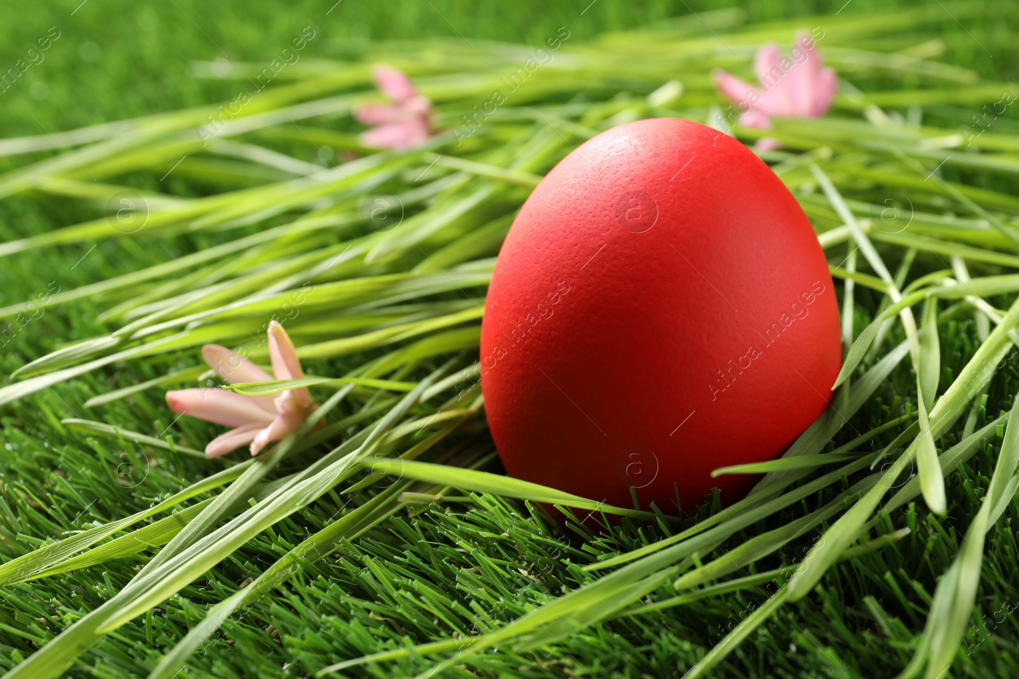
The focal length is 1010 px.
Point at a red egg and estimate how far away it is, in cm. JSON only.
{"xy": [655, 320], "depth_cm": 11.5}
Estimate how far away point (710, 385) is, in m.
0.12
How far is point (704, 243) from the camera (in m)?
0.12
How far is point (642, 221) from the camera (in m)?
0.12
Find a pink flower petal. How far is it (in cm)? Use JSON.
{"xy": [217, 406], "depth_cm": 14.0}
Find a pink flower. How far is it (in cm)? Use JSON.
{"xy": [248, 408], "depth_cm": 14.1}
